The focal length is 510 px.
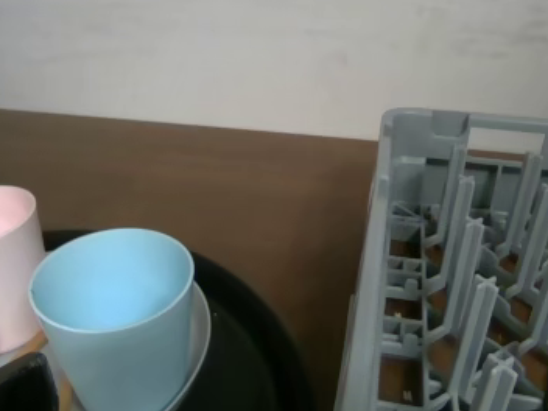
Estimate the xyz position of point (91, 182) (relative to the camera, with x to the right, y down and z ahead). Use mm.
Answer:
(-189, -24, 532)

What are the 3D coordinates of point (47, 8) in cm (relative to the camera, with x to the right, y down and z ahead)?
(-28.0, -24.4, 62.9)

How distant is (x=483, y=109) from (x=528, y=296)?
0.295m

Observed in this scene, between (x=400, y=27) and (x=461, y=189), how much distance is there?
28.9cm

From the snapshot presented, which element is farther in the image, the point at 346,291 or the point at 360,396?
the point at 346,291

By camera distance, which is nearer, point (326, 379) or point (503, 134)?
point (326, 379)

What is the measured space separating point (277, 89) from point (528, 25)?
0.286m

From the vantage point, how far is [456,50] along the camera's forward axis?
1.797 feet

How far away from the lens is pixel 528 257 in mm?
351

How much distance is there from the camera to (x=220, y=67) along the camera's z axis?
617 mm

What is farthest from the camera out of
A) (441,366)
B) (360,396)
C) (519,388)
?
(441,366)

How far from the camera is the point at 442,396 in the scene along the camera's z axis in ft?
0.881

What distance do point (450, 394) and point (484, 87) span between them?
1.314 ft

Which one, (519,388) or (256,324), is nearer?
(519,388)

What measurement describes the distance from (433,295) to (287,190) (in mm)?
205

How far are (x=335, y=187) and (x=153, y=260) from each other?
10.93 inches

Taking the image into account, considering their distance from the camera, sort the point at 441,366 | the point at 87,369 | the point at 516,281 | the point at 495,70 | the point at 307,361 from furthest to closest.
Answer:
the point at 495,70 → the point at 516,281 → the point at 307,361 → the point at 441,366 → the point at 87,369

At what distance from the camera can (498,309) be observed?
334 millimetres

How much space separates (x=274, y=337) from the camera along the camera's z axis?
1.009ft

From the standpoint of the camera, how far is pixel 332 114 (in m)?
0.615

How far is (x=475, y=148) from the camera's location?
596 mm

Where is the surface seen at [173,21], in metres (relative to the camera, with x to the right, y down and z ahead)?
(-0.119, -0.220, 0.602)

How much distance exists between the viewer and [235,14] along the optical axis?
0.582 metres
